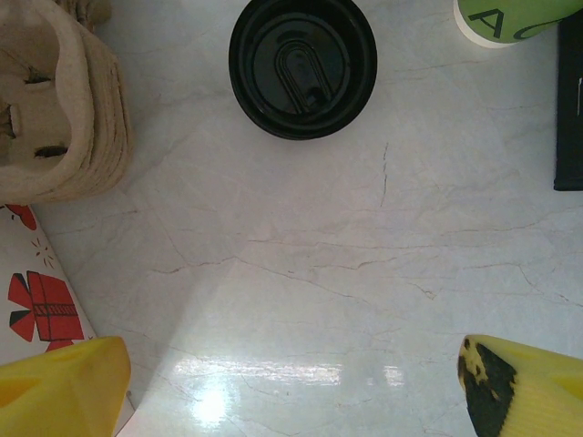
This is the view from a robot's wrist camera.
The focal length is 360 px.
Report the depth value at the lidless cup located at column 520, row 18. Round it.
20 centimeters
Could you estimate how far the table located at column 320, row 255 is from the camera? Round it.
26 centimeters
What's nearer the camera in this picture, the spot at pixel column 513, row 90 or the spot at pixel column 119, row 140?
The spot at pixel column 119, row 140
Which of these two is further from the camera: the spot at pixel column 177, row 108, the spot at pixel column 538, row 363?
The spot at pixel column 177, row 108
Can you estimate how far the lidless cup located at column 520, row 18 is from the spot at pixel column 351, row 203? Round it.
15 centimeters
